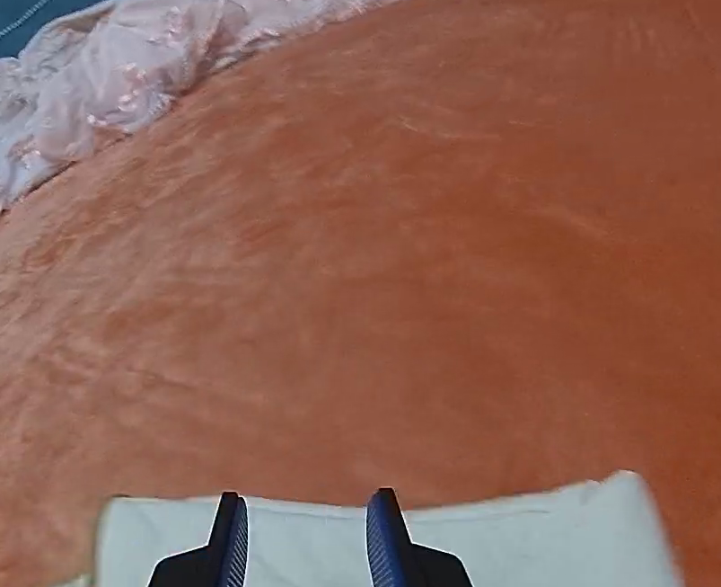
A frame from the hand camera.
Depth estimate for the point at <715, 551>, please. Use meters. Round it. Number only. 0.13
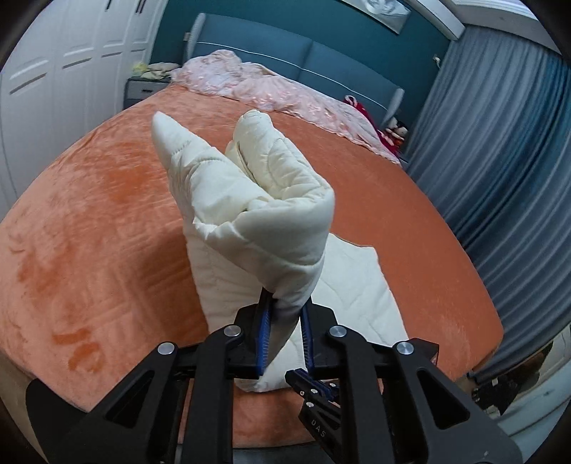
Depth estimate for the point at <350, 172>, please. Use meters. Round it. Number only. 0.88
